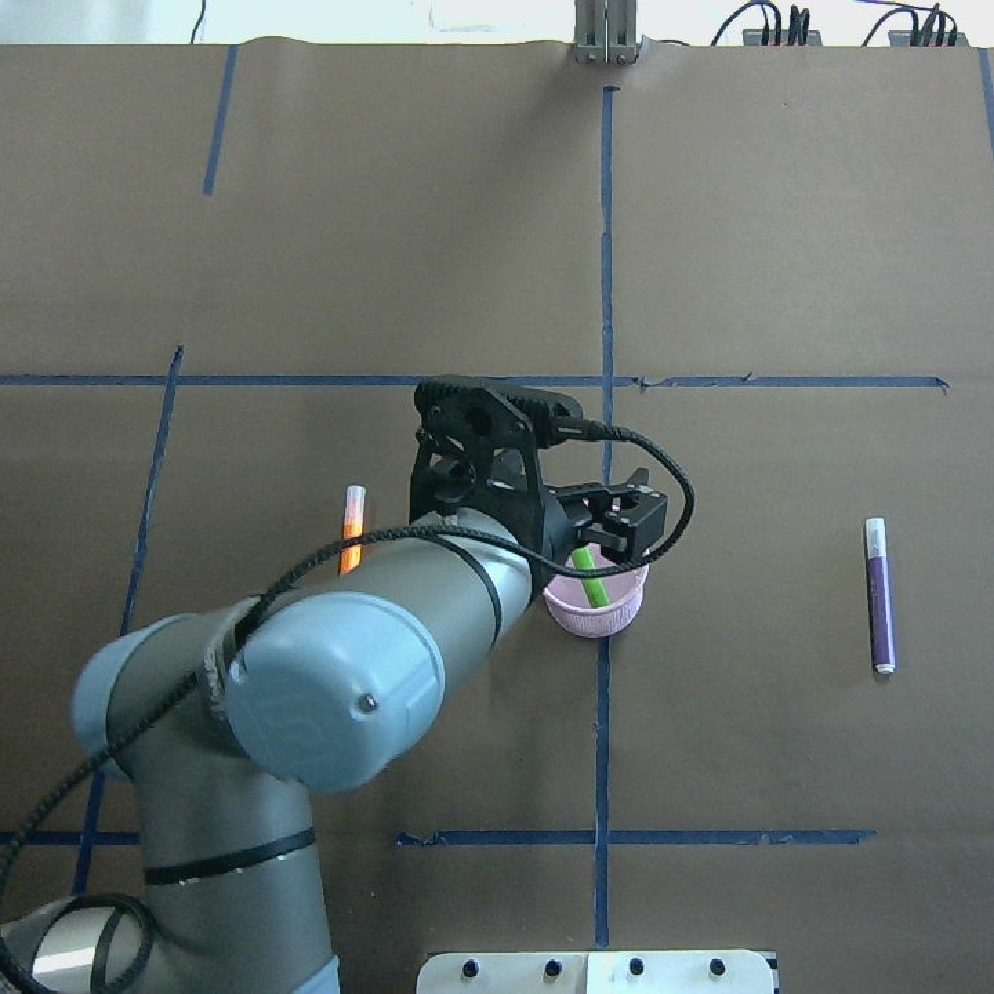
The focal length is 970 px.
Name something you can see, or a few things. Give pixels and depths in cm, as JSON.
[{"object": "white pillar with base", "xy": [442, 971], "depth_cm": 71.0}, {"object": "purple highlighter pen", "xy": [875, 536], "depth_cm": 84.2}, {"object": "aluminium frame post", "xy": [605, 31], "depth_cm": 99.2}]
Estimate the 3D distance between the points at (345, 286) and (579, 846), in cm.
56.0
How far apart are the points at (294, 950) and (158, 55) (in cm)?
96.4
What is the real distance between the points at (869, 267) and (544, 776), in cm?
56.6
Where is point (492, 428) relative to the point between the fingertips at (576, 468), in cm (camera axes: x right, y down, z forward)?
-3.3, -1.5, -18.1
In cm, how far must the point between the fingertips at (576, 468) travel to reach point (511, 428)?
18.8
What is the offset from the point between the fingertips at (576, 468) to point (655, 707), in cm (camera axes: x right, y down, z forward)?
5.8, 19.2, 12.1
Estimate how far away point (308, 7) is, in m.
1.193
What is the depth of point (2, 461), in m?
0.860
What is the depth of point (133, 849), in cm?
74.9
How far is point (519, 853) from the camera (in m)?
0.753
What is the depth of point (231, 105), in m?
0.999
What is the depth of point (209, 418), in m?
0.881
